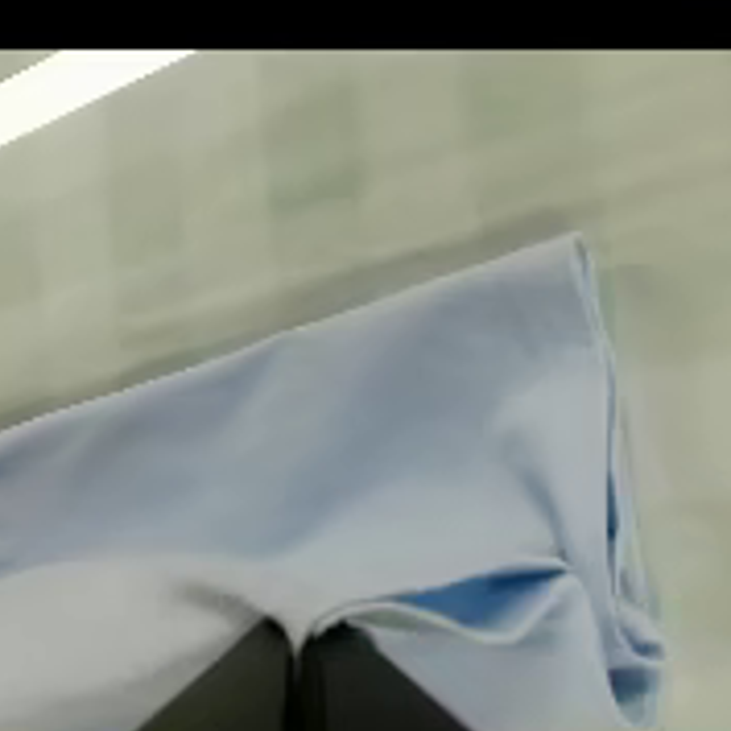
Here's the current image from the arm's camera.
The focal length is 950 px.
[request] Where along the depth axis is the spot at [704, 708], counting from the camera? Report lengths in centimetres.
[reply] about 25.6 centimetres
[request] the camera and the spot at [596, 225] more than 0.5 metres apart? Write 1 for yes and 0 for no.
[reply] 0
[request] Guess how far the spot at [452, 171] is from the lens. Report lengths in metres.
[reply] about 0.313 metres
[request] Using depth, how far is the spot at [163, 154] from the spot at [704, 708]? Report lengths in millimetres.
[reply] about 272 millimetres
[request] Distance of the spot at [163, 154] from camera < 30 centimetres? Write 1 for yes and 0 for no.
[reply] 0
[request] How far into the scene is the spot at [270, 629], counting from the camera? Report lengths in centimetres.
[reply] about 17.4 centimetres
